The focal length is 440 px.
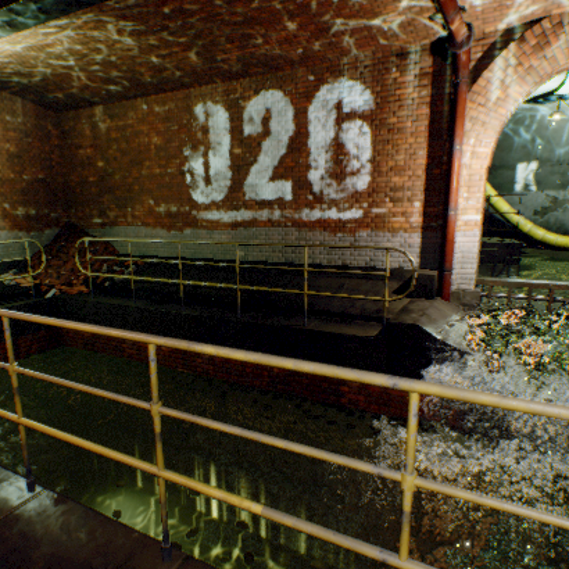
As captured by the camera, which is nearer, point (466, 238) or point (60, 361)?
point (466, 238)

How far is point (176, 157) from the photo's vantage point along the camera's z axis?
10.4 meters

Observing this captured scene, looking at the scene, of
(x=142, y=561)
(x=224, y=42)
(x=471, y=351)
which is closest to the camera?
(x=142, y=561)

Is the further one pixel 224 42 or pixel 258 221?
pixel 258 221

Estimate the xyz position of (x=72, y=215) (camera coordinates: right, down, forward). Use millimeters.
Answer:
(-6095, -1956, 12289)

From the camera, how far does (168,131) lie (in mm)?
10380

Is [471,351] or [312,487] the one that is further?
[312,487]

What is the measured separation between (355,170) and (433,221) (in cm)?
172

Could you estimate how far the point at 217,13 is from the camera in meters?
6.90

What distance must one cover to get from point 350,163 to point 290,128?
1.45 meters

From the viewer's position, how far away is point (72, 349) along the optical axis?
9.70 m

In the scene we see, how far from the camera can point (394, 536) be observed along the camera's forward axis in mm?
7057

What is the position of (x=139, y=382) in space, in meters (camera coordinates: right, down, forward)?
(-3.10, 2.08, 9.04)

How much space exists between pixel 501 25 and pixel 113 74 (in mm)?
7251

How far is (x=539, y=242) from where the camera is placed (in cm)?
1593

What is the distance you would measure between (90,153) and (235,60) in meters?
5.19

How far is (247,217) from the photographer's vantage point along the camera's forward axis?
9.85m

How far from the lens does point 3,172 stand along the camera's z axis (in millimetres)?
10605

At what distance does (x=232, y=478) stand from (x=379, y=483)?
2889 millimetres

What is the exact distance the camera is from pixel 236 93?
949 centimetres

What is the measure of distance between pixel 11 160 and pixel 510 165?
617 inches

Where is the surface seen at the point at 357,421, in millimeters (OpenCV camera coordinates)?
(1110, 2161, 7016)

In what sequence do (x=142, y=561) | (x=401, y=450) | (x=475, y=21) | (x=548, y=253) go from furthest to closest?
1. (x=548, y=253)
2. (x=475, y=21)
3. (x=401, y=450)
4. (x=142, y=561)
